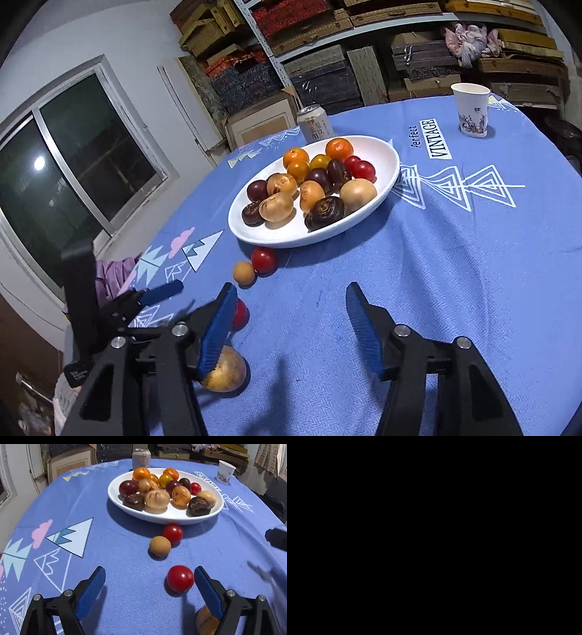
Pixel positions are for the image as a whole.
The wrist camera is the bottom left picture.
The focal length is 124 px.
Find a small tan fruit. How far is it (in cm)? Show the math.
Location: (159, 546)
Edges: (149, 542), (169, 551)
Span in pixels = √((169 − 149)² + (551 − 542)²) = 22 px
Real span ≈ 2.9 cm
Depth = focal length × real span ÷ span in pixels = 124 × 2.9 ÷ 22 = 16.3 cm
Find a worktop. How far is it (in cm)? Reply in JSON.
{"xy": [121, 559], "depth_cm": 16.6}
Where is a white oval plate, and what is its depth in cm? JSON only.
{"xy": [215, 512], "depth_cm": 18.4}
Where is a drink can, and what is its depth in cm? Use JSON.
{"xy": [141, 458], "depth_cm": 35.2}
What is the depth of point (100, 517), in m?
0.228
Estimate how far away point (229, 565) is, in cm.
16.0
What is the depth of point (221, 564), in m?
0.162
